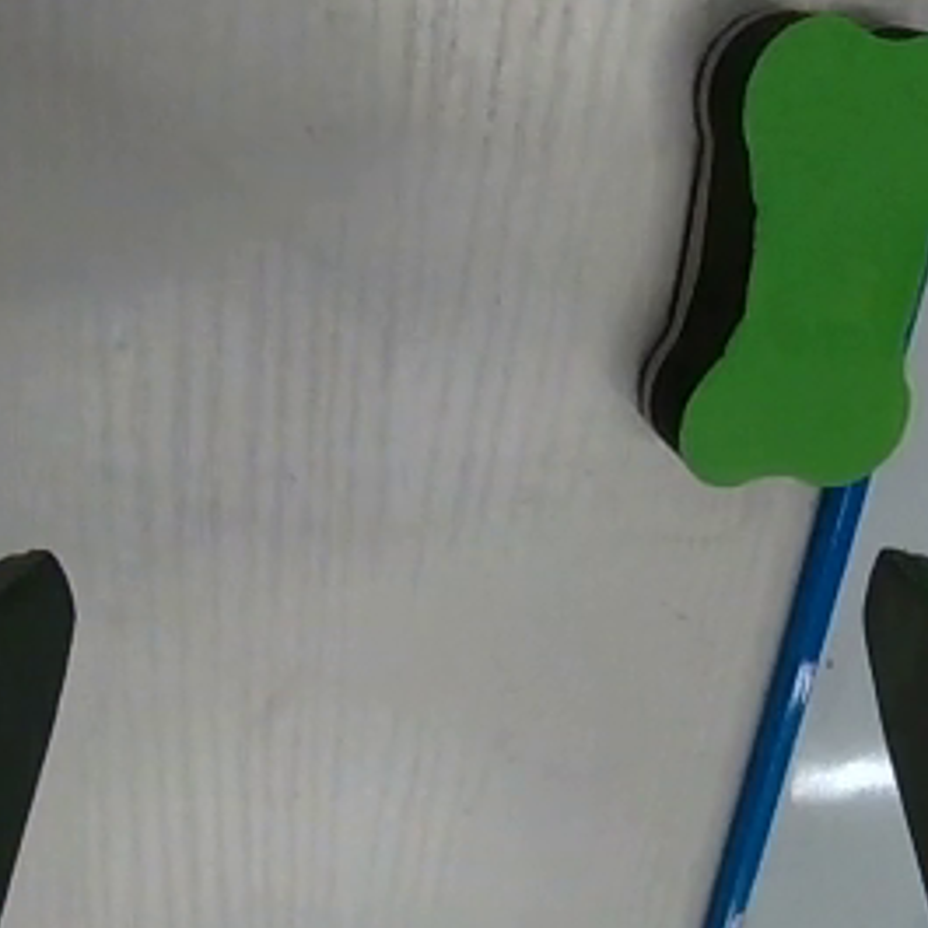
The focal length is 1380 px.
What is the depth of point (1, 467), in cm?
19.7
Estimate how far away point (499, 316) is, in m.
0.209
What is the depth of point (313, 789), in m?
0.236
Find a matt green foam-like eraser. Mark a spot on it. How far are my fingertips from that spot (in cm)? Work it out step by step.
Where the fingertips would meet: at (463, 583), depth ≈ 14.9 cm
Matt green foam-like eraser: at (831, 243), depth ≈ 19.9 cm
Forward = object depth − fingertip depth = 19.9 − 14.9 = 5.0 cm
Right of the fingertips ≈ 5.3 cm
Down from the fingertips ≈ -4.3 cm
Distance = √(forward² + right² + down²) = √(5.0² + 5.3² + (-4.3)²) = 8.5 cm
